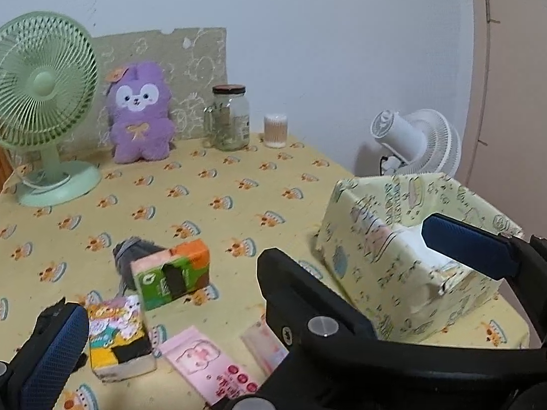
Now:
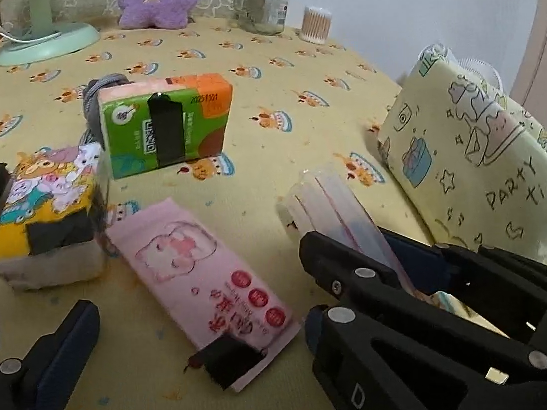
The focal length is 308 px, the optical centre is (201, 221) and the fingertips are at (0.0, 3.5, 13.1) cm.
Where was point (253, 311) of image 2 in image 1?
[239, 385]
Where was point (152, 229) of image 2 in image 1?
[184, 346]
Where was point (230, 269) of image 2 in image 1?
[227, 365]
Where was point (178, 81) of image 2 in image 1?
[176, 251]
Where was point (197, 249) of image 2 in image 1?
[209, 355]
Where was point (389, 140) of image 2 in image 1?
[323, 248]
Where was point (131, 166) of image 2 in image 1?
[156, 303]
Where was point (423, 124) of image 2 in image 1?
[340, 237]
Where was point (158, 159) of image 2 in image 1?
[171, 296]
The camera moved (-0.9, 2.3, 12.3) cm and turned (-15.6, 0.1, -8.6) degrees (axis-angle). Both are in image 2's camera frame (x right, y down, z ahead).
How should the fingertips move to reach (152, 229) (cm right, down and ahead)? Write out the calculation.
Same point in image 1: (184, 346)
Lens distortion: too large to triangulate
Estimated depth ≈ 14.4 cm
Right of the camera = (x − centre x) × depth / focal length = (152 − 201) × 14.4 / 308 = -2.3 cm
Down from the camera = (y − centre y) × depth / focal length = (229 − 221) × 14.4 / 308 = 0.4 cm
From the fingertips = (right, down, depth) − fingertips = (-2.3, 0.4, 14.4) − (0.0, 3.5, 13.1) = (-2.3, -3.1, 1.3) cm
Between the fingers? no
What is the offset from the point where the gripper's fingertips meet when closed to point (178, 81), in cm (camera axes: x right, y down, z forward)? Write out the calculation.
Same point in image 1: (176, 251)
Lens distortion: too large to triangulate
Estimated depth ≈ 15.4 cm
Right of the camera ≈ -1.2 cm
Down from the camera ≈ -7.6 cm
From the fingertips = (right, down, depth) − fingertips = (-1.2, -7.6, 15.4) − (0.0, 3.5, 13.1) = (-1.2, -11.1, 2.3) cm
Between the fingers? no
